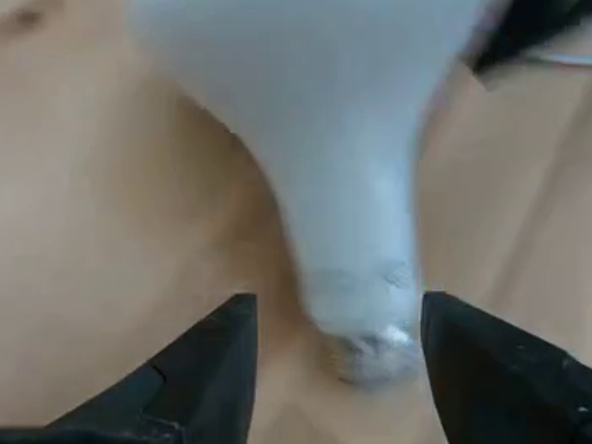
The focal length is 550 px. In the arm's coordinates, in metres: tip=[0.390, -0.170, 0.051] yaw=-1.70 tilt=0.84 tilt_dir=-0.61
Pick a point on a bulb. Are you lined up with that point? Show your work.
Bulb: pixel (305, 17)
Going straight down, the gripper lands at: (227, 358)
Offset right in the picture: about -0.013 m (measured in the arm's xy plane; from this camera angle, the point appears right of the landing spot)
Offset up in the picture: about 0.063 m
Picture right, in the arm's axes = (cos(yaw), sin(yaw)) = (cos(-1.70), sin(-1.70)) = (-0.129, -0.992)
Picture up, in the arm's axes = (-sin(yaw), cos(yaw)) = (0.992, -0.129)
Move = offset right * picture right + offset up * picture up = -0.013 * (-0.129, -0.992) + 0.063 * (0.992, -0.129) = (0.064, 0.005) m
Goal = tip + move = (0.390, -0.170) + (0.064, 0.005) = (0.454, -0.165) m
Length of the move = sqrt(0.064^2 + 0.005^2) = 0.064 m
Lined up (within 0.02 m)? 0.064 >= 0.02, so no
